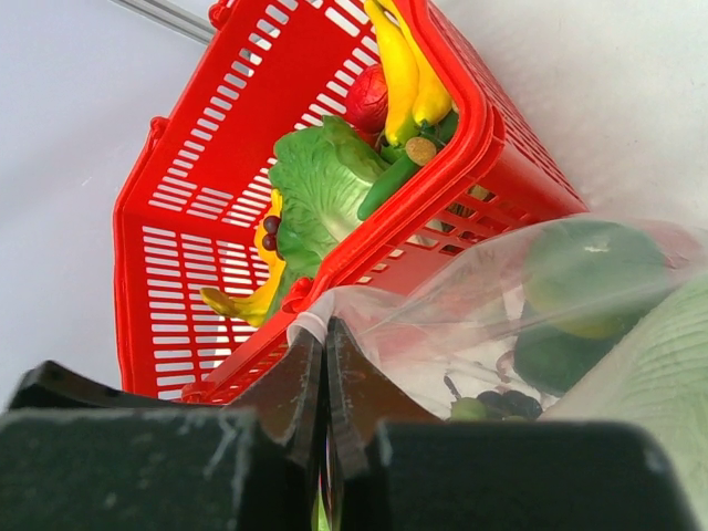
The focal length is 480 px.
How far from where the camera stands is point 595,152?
417 mm

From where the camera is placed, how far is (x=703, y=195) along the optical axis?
36.0 centimetres

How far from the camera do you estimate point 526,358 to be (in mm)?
285

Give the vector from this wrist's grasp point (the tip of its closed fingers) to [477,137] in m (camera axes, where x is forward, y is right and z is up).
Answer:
(0.063, 0.065, 0.072)

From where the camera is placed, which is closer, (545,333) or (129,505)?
(129,505)

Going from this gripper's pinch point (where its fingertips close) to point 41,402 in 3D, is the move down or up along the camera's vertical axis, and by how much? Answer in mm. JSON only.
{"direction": "down", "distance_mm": 57}

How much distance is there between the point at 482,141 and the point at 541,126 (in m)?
0.28

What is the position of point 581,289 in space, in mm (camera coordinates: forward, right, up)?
(301, 138, -14)

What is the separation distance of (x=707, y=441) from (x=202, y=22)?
35.69 inches

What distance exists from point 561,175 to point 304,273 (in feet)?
0.78

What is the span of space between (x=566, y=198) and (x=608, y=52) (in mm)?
165

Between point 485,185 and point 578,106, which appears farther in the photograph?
point 578,106

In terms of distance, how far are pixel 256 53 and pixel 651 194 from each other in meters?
0.37

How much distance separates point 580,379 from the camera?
0.29 metres

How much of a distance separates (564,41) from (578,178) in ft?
0.44

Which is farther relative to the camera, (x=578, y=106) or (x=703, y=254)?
(x=578, y=106)

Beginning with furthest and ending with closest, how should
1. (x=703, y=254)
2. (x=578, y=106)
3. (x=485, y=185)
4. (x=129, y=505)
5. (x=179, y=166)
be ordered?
1. (x=179, y=166)
2. (x=578, y=106)
3. (x=703, y=254)
4. (x=485, y=185)
5. (x=129, y=505)

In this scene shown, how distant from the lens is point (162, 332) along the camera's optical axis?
527 mm

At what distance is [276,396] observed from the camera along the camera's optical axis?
3.31 inches

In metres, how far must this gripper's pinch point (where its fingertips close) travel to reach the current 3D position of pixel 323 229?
0.26

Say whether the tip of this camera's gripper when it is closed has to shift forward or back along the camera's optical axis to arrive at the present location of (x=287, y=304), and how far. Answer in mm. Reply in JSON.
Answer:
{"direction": "forward", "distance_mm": 132}

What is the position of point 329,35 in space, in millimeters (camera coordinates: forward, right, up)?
(473, -27, 229)

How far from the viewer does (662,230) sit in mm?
365

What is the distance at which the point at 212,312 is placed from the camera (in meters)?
0.58

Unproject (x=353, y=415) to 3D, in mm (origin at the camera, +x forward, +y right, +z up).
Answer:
(76, -1, -24)

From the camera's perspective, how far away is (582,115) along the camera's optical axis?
0.43 metres

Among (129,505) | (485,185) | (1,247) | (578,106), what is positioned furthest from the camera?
(1,247)
